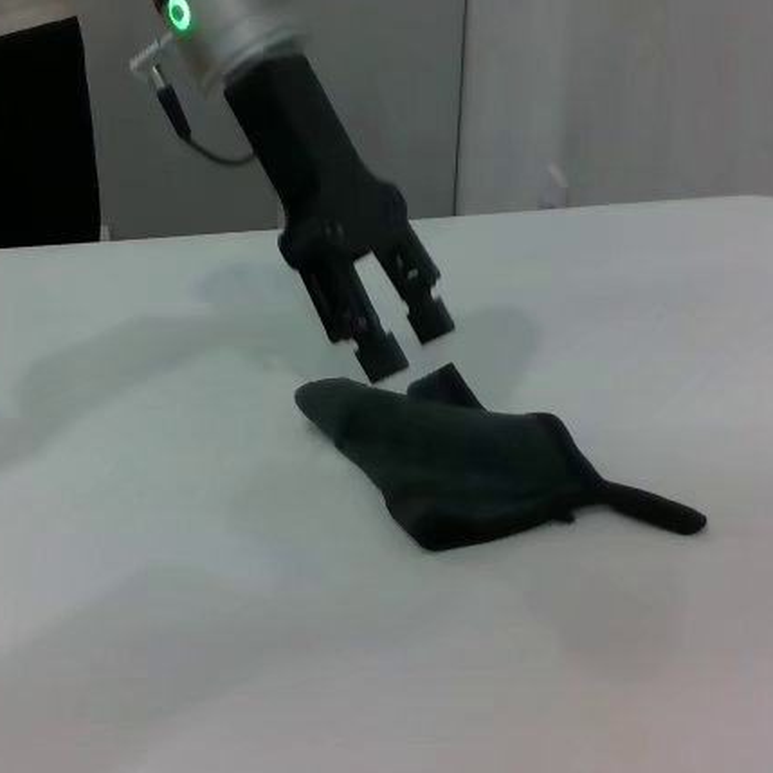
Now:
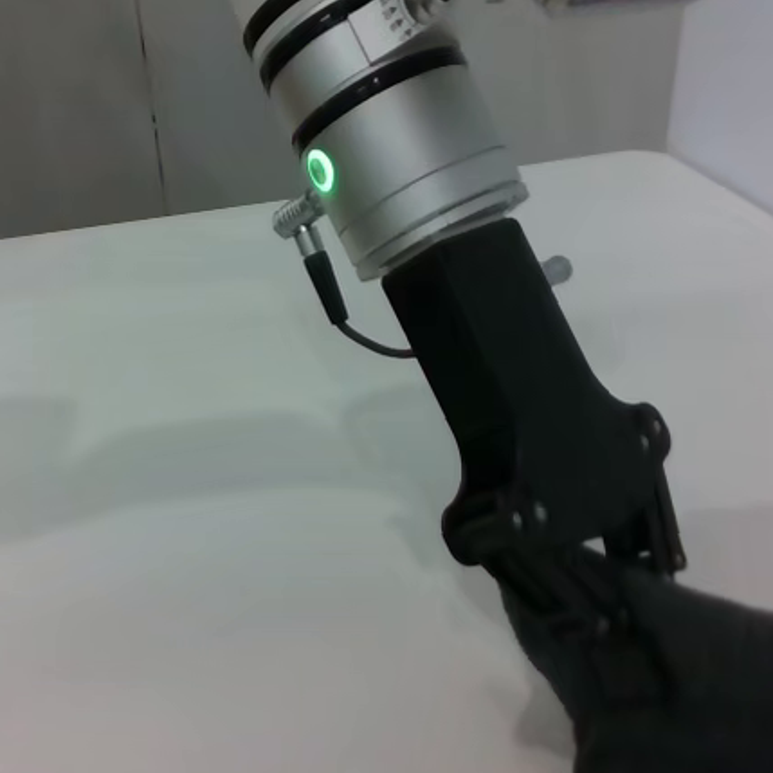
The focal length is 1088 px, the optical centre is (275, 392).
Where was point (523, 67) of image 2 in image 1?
[653, 82]
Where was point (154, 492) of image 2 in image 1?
[239, 521]
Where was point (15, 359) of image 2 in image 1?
[116, 366]
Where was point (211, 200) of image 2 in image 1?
hidden
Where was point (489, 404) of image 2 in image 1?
moved
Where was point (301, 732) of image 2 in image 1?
out of view
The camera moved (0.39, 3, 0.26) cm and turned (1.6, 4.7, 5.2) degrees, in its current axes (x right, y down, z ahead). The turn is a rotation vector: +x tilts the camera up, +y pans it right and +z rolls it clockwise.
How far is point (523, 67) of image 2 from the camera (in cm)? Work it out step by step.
In image 1: (653, 82)
Lens distortion: small
Without the rotation = (653, 82) rotated by (-1.6, -4.7, -5.2) degrees = (526, 94)
Disparity in y = 94 - 67 = 27 px
Pixels from centre = 94 - 392 = -298 px
Depth = (focal length * move down - pixels from centre * move ahead) / disparity = (1088 * 3 - (-298) * 0.26) / 27 = (3264 - (-77.48)) / 27 = 3341.48 / 27 = 123.8 cm
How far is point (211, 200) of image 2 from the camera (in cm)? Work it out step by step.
In image 1: hidden, so can't triangulate
Depth by eye: about 196.3 cm
